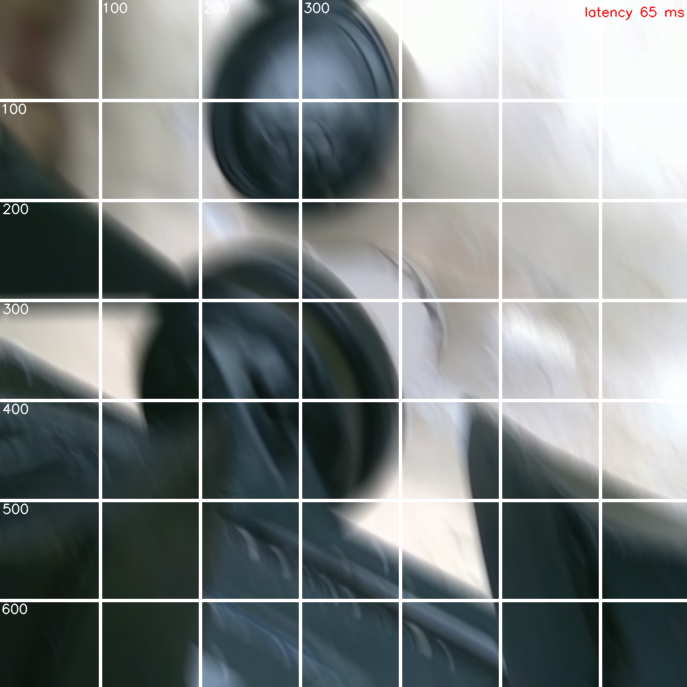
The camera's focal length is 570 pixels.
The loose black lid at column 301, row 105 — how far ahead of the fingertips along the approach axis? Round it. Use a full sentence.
Looking down the gripper's axis, the fingertips are behind the loose black lid at column 301, row 105 by 6 inches.
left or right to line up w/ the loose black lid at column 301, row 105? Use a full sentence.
In this image, the loose black lid at column 301, row 105 sits on the gripper's left.
